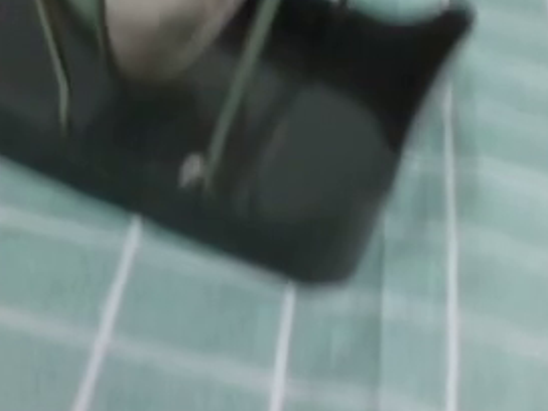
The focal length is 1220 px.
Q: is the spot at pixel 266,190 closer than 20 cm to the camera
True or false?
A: False
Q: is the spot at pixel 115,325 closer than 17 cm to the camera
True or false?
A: False
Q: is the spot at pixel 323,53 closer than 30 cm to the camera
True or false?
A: False
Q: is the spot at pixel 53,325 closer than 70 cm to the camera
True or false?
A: True
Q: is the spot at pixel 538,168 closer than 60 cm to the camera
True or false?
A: True
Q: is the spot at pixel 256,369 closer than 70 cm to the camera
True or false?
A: True
